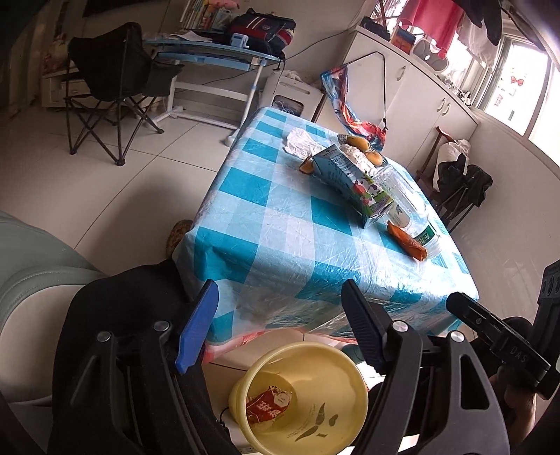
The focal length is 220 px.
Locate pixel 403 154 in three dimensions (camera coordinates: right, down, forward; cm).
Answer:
(92.3, -54.3, 134.3)

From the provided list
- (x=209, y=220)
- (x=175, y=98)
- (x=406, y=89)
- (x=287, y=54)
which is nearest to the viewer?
(x=209, y=220)

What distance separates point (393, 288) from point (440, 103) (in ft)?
5.244

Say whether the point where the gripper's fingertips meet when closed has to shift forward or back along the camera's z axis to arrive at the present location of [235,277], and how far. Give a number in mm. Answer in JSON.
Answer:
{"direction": "forward", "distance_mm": 74}

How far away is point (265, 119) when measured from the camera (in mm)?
448

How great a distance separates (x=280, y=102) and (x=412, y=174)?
1.132 m

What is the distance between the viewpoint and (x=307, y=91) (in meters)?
1.135

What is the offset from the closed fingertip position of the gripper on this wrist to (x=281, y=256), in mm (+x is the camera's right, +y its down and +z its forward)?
(3, -9, 62)

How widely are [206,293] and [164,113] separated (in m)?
1.607

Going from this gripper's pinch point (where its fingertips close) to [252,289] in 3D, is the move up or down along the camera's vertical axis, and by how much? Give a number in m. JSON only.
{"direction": "down", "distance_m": 0.029}

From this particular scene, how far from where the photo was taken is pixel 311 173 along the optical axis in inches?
13.11

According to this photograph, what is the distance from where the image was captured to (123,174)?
2.509 feet

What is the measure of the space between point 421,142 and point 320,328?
1.588 metres

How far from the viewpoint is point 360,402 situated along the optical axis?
0.256 meters

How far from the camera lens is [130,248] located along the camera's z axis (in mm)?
571

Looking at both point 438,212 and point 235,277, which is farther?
point 438,212

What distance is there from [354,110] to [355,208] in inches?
47.52

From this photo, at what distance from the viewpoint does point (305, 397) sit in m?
0.376

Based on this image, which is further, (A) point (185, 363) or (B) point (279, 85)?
(B) point (279, 85)

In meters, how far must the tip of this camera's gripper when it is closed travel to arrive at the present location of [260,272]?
0.069

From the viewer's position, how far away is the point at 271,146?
0.359m

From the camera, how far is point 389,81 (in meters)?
1.001

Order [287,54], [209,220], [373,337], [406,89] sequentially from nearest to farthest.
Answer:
[373,337]
[209,220]
[406,89]
[287,54]

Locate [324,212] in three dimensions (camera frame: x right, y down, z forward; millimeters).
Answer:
(58, -19, 268)

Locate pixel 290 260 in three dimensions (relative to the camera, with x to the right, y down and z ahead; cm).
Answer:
(1.1, 3.0, 19.4)

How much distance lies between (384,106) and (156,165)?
4.562 feet

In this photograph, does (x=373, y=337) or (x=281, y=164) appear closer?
(x=373, y=337)
